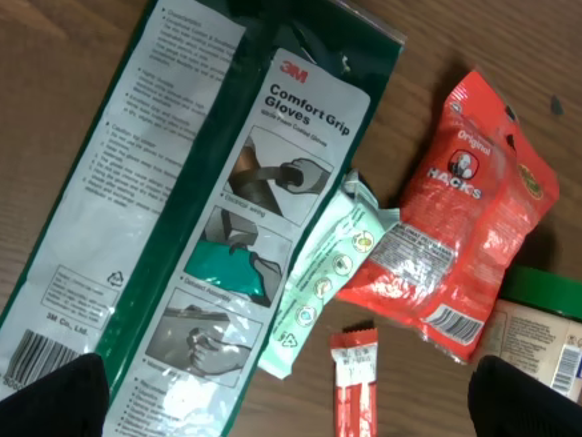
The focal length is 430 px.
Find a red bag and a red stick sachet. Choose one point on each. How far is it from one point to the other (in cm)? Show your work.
Red bag: pixel (462, 220), depth ≈ 26.2 cm
Red stick sachet: pixel (353, 400), depth ≈ 29.0 cm
Gap across the image ≈ 13.5 cm
Depth gap = 29.0 - 26.2 = 2.8 cm
Distance = √(gap across the image² + depth gap²) = √(13.5² + 2.8²) = 13.8 cm
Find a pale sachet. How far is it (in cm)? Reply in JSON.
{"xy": [322, 287], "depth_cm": 25.5}
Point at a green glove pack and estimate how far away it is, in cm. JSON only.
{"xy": [189, 213], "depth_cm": 22.9}
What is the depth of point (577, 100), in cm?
33.0
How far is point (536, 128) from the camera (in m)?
0.321
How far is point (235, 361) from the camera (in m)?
0.233
